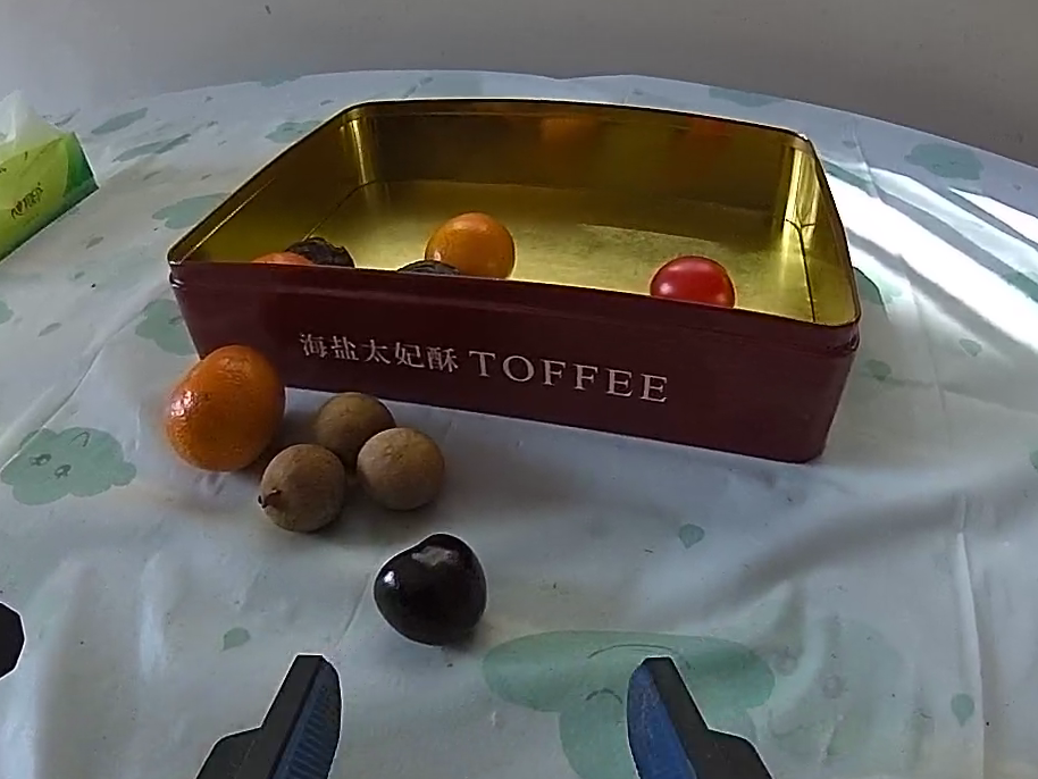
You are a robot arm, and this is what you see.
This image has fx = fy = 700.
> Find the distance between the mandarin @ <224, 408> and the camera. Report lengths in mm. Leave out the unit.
198
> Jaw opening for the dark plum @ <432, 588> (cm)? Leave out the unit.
3
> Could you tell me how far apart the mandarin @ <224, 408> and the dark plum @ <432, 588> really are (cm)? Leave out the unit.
9
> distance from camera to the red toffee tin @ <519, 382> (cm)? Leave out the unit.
21
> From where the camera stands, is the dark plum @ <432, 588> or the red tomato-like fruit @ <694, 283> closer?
dark plum
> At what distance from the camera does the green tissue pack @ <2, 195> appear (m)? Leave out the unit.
0.35
